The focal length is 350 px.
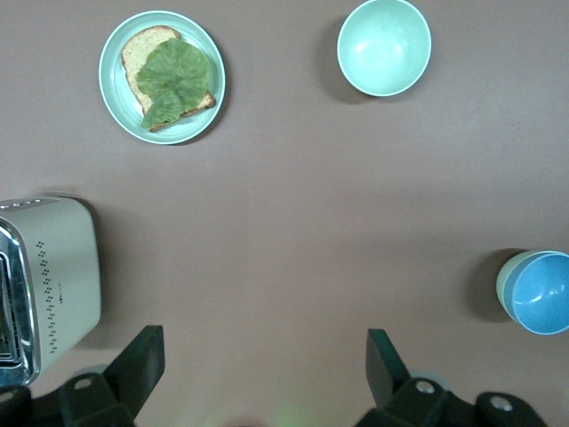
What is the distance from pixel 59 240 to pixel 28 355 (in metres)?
0.159

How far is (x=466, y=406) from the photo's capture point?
0.104 meters

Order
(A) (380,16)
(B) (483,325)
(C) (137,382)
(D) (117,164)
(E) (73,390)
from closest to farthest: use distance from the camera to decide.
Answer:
(E) (73,390) → (C) (137,382) → (A) (380,16) → (D) (117,164) → (B) (483,325)

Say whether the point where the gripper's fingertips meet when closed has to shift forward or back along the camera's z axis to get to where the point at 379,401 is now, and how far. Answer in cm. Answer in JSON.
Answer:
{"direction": "back", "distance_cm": 3.8}

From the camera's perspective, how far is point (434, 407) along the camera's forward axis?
0.095m

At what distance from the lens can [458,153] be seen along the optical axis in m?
0.570

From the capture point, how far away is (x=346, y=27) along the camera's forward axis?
50.2cm

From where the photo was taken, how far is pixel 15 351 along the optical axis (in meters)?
0.467

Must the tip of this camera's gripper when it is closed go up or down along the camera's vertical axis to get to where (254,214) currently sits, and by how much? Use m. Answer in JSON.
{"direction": "up", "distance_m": 0.067}

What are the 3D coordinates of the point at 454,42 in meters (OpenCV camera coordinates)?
(0.264, -0.276, 0.538)

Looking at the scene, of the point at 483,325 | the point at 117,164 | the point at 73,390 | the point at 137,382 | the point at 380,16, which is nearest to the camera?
the point at 73,390

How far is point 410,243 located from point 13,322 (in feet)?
1.988

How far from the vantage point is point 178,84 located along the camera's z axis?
52.6 centimetres

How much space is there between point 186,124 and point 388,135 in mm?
333

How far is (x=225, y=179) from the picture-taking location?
0.585 meters

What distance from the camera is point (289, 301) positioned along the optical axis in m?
0.625

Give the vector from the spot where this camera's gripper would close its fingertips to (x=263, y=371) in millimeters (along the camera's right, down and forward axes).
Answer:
(-35, 231, 489)

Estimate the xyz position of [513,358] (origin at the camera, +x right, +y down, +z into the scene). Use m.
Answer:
(0.423, 0.265, 0.639)

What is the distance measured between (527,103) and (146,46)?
61.1 centimetres

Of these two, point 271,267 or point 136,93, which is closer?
point 136,93

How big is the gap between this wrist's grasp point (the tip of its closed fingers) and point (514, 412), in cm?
10.2

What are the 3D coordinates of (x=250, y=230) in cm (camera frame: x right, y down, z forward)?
(-6.4, 2.3, 60.1)

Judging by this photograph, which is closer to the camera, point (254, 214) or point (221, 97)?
point (221, 97)

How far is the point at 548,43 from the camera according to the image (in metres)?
0.535

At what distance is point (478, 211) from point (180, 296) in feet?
1.798

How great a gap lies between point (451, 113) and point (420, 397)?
21.96 inches

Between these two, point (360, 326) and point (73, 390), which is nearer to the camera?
point (73, 390)
